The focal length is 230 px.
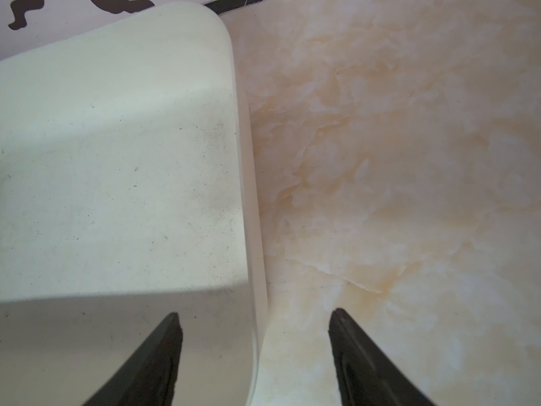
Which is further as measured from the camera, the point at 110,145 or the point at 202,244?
the point at 110,145

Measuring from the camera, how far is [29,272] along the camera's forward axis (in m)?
0.225

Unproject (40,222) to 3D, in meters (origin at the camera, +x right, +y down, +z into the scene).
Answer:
(-0.250, 0.020, 0.231)

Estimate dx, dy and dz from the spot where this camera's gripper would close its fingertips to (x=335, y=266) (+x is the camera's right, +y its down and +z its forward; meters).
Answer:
(0.058, -0.001, 0.089)

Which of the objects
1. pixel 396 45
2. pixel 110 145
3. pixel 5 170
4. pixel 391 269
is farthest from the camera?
pixel 5 170

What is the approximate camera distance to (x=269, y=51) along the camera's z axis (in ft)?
0.717

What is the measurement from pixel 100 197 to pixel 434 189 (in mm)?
303

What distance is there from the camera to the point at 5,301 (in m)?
0.226

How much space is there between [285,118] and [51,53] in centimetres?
19.8

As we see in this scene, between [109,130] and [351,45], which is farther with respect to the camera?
[109,130]

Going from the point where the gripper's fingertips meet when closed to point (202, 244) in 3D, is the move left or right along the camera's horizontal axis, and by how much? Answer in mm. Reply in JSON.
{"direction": "left", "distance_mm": 54}

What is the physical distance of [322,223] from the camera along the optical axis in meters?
0.190

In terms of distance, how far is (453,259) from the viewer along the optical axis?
0.174 m

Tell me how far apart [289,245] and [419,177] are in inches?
4.41

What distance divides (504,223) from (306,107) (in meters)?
0.165

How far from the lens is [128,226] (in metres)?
0.214

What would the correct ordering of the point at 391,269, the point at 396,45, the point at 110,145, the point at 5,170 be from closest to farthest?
the point at 391,269 < the point at 396,45 < the point at 110,145 < the point at 5,170

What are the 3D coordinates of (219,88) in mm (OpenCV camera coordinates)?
(-51, -108, 220)

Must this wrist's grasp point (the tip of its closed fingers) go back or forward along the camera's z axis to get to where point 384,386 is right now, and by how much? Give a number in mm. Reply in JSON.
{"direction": "back", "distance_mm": 34}

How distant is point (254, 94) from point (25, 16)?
301mm

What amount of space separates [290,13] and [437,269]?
247 mm

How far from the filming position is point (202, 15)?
0.474ft

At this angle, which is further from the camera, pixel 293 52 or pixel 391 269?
pixel 293 52

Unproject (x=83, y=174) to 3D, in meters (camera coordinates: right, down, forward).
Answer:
(-0.202, -0.029, 0.231)

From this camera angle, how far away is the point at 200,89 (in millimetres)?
224

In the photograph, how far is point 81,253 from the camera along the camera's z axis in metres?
0.218

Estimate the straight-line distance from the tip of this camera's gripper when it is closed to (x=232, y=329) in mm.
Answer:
107
